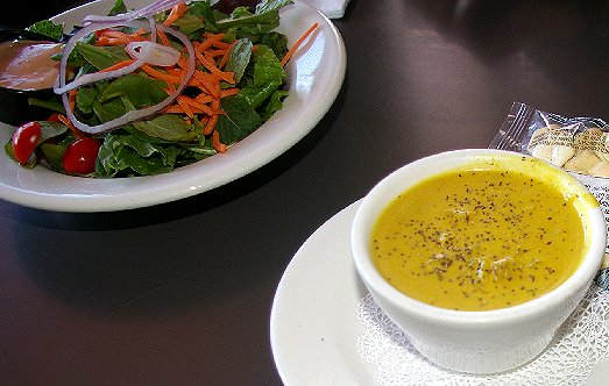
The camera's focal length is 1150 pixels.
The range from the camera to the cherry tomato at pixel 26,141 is 62.6 cm.
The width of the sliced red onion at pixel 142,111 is 5.8 cm.
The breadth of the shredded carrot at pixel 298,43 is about 0.3 cm.
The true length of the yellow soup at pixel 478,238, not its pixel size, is 8.6 cm.
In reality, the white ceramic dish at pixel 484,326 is 9.2 cm wide.
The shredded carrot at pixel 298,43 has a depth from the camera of 68.2 cm.
